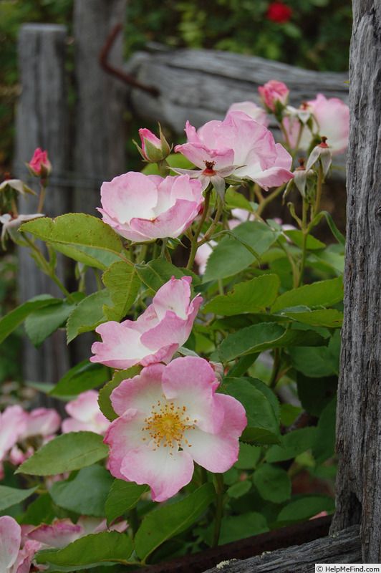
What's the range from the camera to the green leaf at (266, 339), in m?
0.497m
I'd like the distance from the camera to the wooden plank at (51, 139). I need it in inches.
51.0in
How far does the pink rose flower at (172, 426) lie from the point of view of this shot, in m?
0.457m
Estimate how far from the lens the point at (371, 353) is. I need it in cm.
47.3cm
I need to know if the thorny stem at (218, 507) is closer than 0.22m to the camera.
No
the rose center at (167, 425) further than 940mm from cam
No
